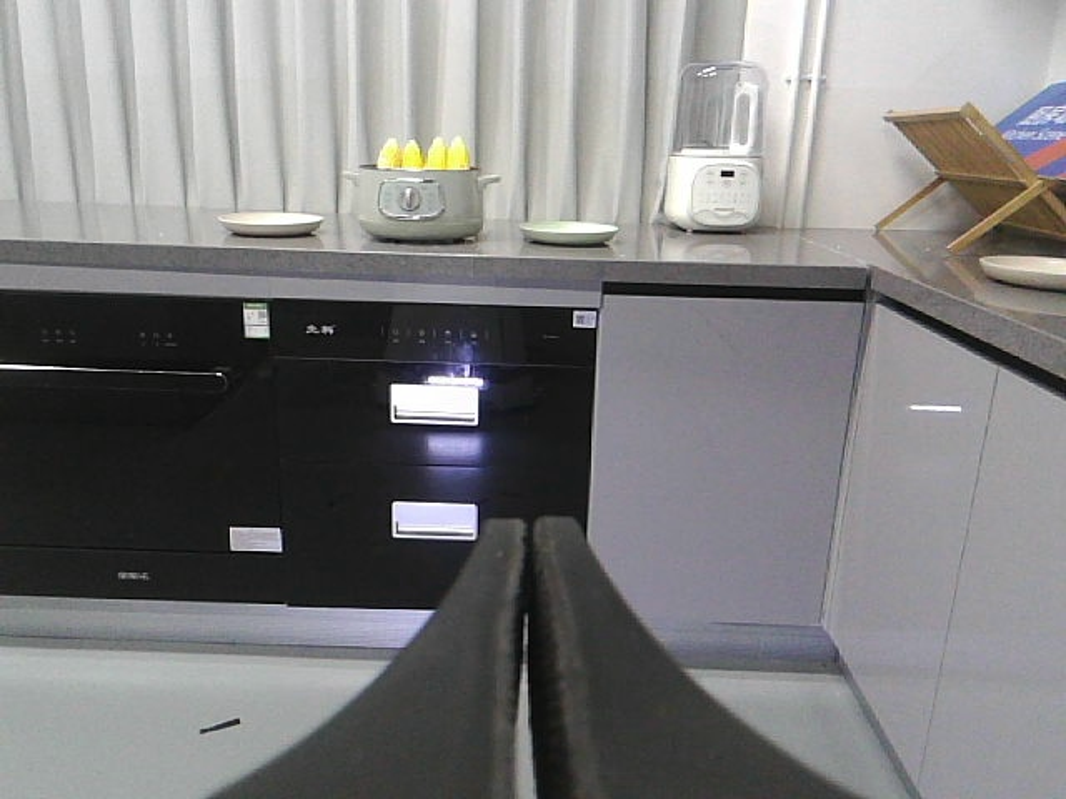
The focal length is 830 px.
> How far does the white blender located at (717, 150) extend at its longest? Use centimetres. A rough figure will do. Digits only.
36
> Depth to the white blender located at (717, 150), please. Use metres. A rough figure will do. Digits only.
1.84
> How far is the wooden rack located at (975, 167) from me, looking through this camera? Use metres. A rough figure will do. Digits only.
1.71
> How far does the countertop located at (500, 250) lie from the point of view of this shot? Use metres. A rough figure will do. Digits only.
1.50
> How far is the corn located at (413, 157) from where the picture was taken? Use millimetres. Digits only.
1658
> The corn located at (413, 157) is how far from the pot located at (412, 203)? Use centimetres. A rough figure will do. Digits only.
21
